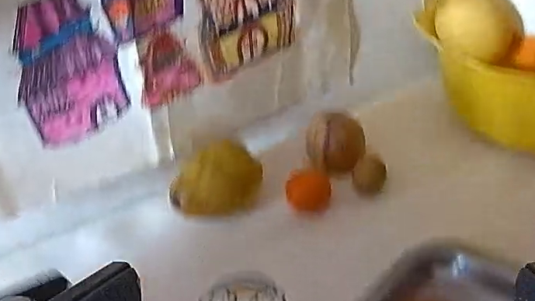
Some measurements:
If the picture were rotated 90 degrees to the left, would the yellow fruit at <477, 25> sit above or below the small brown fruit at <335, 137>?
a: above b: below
a: above
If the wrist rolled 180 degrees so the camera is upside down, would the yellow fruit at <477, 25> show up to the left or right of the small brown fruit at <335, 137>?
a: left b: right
a: left
